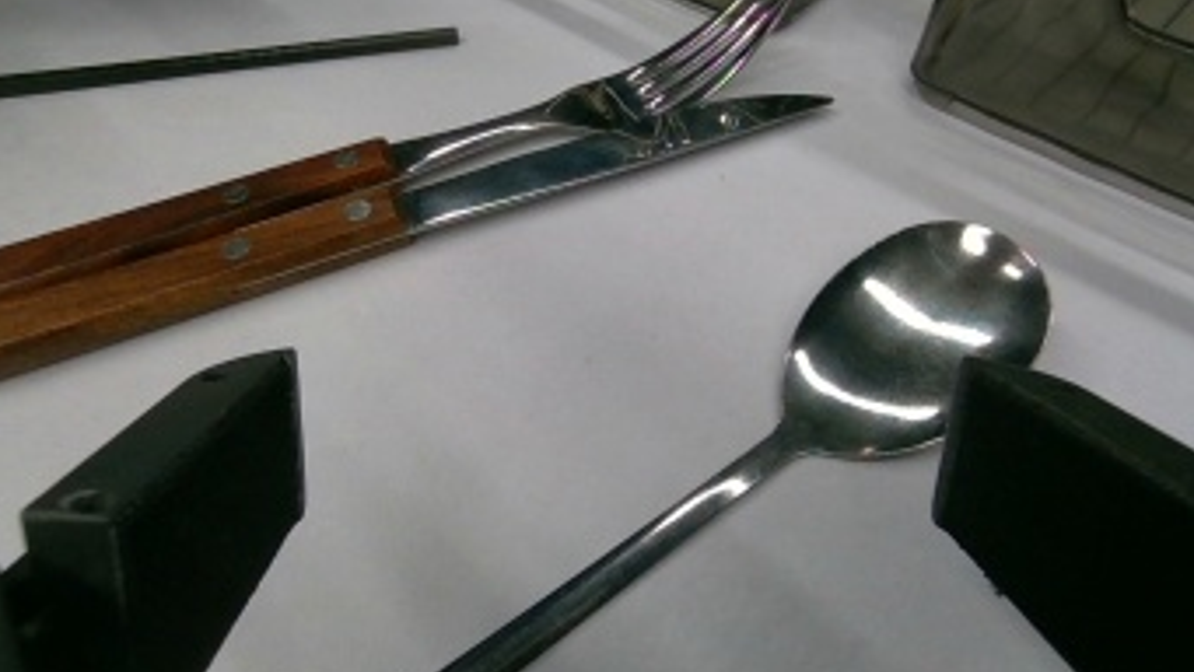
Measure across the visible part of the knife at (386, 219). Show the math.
Actual size ~ 1.4 cm
Endpoints: (377, 187), (395, 248)
Size in pixels = sqrt((395 - 377)**2 + (248 - 187)**2) = 64 px
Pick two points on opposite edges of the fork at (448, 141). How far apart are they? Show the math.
Actual size ~ 19.0 cm
Endpoints: (2, 300), (771, 27)
Size in pixels = sqrt((771 - 2)**2 + (300 - 27)**2) = 816 px
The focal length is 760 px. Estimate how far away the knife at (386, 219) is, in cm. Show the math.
Distance from the camera = focal length * actual size / size in pixels = 760 * 1.4 / 64 = 16.6 cm
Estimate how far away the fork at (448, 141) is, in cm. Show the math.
Distance from the camera = focal length * actual size / size in pixels = 760 * 19.0 / 816 = 17.7 cm
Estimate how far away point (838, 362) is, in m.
0.14
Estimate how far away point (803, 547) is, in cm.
12.5
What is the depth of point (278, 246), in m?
0.16
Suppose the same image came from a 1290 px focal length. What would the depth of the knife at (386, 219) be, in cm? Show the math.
Distance from the camera = focal length * actual size / size in pixels = 1290 * 1.4 / 64 = 28.2 cm
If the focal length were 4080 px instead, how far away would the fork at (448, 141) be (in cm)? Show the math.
Distance from the camera = focal length * actual size / size in pixels = 4080 * 19.0 / 816 = 95.0 cm
